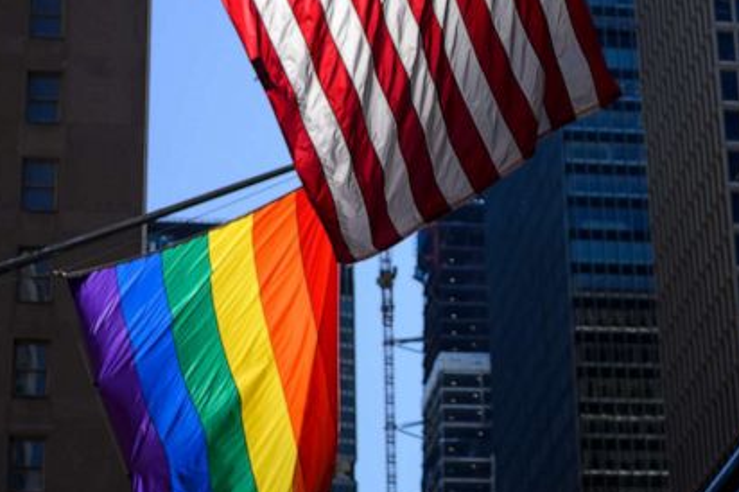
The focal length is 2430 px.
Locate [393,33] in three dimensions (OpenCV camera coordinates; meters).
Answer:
(0.21, -1.86, 21.25)

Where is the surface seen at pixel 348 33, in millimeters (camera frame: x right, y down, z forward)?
(-180, -1829, 20918)

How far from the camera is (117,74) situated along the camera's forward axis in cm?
7019

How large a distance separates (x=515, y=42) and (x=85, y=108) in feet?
160

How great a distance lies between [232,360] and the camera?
2687cm

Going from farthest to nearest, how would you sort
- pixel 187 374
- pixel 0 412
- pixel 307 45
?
pixel 0 412 > pixel 187 374 > pixel 307 45

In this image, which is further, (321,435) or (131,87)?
(131,87)

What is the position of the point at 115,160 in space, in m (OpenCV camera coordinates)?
(-7.14, -2.42, 69.25)

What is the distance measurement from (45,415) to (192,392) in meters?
40.3

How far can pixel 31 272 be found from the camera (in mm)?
68327

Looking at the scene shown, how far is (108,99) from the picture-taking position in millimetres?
69803

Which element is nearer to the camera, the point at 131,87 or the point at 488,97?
the point at 488,97

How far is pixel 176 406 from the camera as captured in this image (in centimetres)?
2703

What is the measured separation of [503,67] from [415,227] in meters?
2.06

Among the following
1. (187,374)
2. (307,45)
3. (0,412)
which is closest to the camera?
(307,45)

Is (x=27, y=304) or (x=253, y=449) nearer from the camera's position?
(x=253, y=449)

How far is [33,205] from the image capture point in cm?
6880

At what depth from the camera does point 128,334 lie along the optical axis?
27004mm

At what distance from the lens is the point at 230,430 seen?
27002 millimetres

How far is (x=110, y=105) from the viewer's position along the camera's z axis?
6974 cm

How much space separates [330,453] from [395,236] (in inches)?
295

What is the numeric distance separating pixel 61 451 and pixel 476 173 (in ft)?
152

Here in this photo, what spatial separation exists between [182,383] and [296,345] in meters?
1.31
